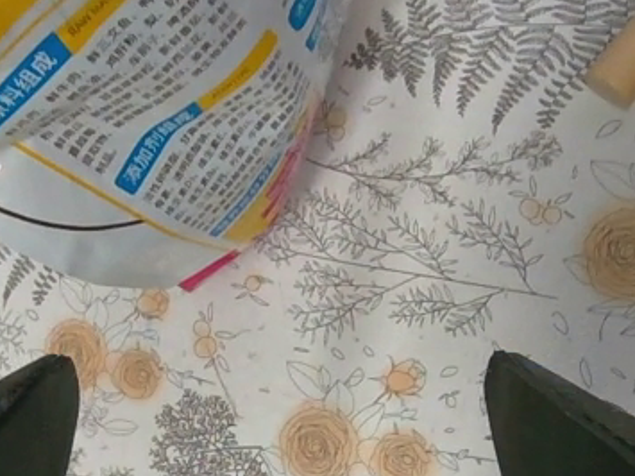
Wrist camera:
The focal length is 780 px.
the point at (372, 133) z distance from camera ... 39.0 cm
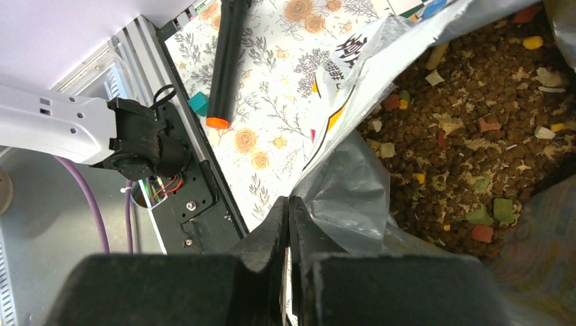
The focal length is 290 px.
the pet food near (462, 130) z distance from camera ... 24.6 cm
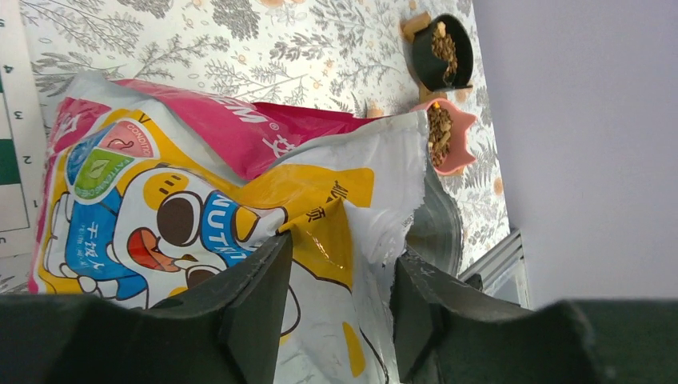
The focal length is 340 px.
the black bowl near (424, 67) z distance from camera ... 57.7 cm
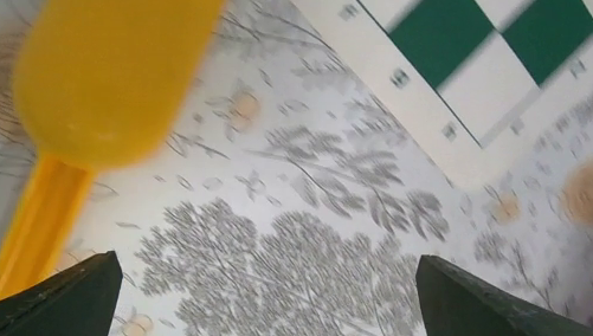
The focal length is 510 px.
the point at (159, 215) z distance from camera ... 22.3 cm
